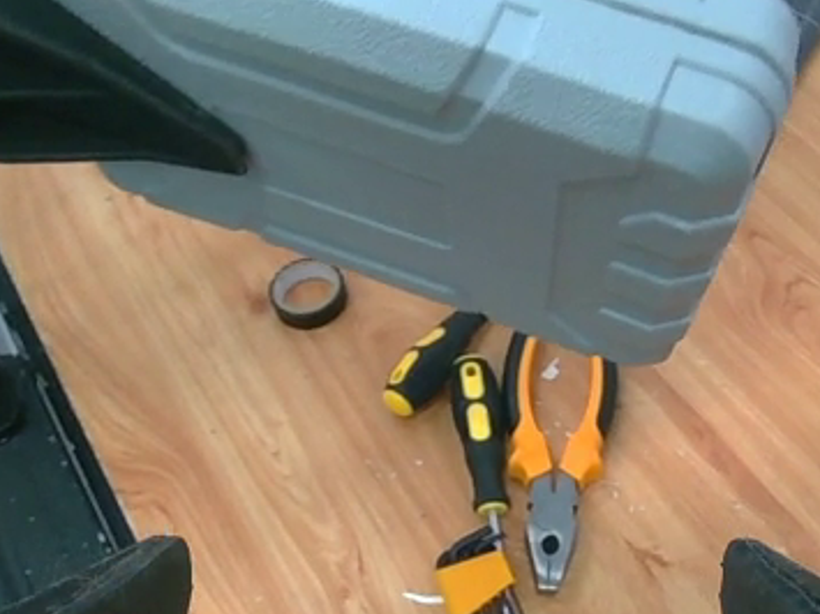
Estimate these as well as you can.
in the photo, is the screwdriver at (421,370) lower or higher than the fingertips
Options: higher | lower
higher
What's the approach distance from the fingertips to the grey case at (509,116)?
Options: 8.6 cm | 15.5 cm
8.6 cm
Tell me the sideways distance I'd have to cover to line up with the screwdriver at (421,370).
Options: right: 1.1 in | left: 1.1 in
left: 1.1 in
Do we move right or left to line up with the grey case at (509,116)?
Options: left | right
right
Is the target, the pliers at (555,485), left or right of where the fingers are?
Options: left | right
right
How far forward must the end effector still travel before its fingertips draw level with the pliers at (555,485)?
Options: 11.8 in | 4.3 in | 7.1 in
7.1 in
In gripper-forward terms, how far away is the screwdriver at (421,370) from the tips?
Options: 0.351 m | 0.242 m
0.242 m
